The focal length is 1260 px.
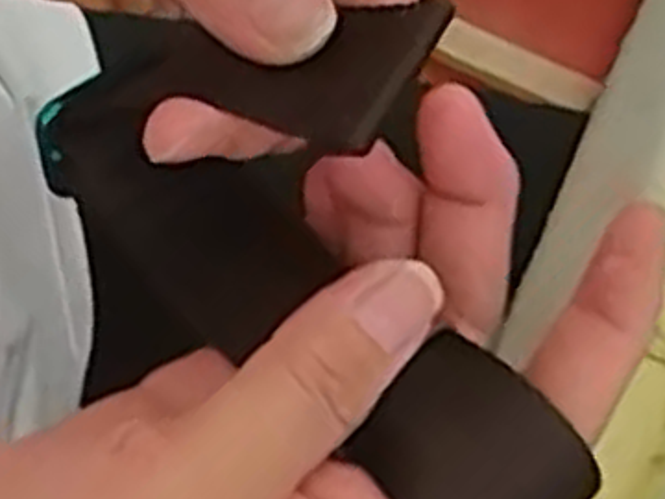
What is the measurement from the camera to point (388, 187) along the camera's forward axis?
27.1 centimetres

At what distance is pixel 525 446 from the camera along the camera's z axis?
24.8 centimetres

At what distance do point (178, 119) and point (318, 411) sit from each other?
0.064 metres

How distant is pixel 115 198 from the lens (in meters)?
0.307

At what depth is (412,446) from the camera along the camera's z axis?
0.251 meters

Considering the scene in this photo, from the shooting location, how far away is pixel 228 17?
0.844 feet

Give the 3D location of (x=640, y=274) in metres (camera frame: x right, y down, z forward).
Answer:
(0.061, 0.005, 0.257)

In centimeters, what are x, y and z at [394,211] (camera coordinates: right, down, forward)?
(1.3, -0.8, 27.5)

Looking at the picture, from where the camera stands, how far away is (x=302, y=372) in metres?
0.238

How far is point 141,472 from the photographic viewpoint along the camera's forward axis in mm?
221

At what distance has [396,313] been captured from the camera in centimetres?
25.1

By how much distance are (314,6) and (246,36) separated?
1.5 centimetres

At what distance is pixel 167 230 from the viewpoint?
1.008 feet

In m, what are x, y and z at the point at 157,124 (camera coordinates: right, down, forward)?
(-0.035, -0.025, 0.252)

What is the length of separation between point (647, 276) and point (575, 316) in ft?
0.054
